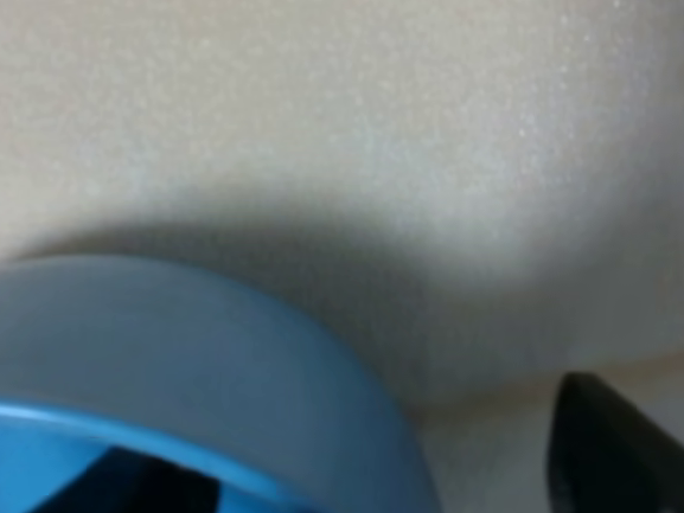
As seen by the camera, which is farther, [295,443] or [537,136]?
[537,136]

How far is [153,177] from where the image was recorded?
0.391 feet

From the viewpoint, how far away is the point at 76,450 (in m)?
0.130

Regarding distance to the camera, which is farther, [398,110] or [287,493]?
[398,110]

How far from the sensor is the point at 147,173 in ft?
0.390

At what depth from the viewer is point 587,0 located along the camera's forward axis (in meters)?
0.112

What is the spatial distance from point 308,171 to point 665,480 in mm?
69

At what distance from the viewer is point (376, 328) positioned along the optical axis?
127mm

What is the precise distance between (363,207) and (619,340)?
5.2cm

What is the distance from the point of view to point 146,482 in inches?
3.61

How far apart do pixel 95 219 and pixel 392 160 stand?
5.0cm

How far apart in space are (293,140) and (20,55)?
0.144 feet

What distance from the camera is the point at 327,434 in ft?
0.305

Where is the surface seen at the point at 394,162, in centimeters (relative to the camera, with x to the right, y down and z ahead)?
(0.9, -1.6, 11.9)

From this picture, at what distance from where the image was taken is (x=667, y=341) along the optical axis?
128mm

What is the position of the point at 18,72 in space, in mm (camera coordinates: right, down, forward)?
(-50, -29, 114)

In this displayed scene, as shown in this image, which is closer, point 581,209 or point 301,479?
point 301,479

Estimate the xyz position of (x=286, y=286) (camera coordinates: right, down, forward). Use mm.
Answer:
(-10, 5, 124)

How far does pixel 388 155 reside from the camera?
4.66 inches

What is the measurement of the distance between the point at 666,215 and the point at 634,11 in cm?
3.4
